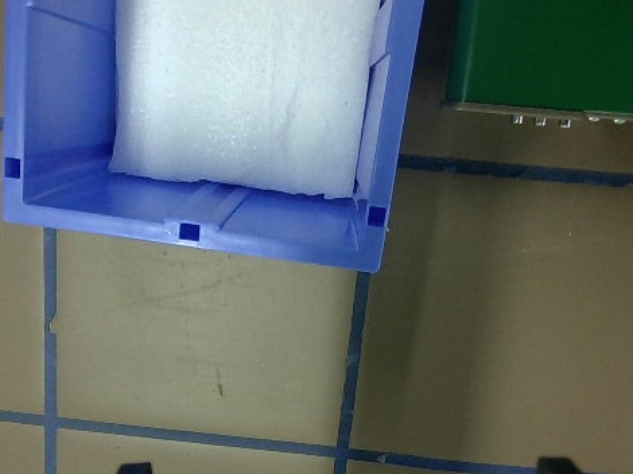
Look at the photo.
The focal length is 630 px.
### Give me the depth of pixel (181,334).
0.501 m

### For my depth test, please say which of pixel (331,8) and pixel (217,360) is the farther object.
pixel (217,360)

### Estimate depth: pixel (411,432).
0.516 m

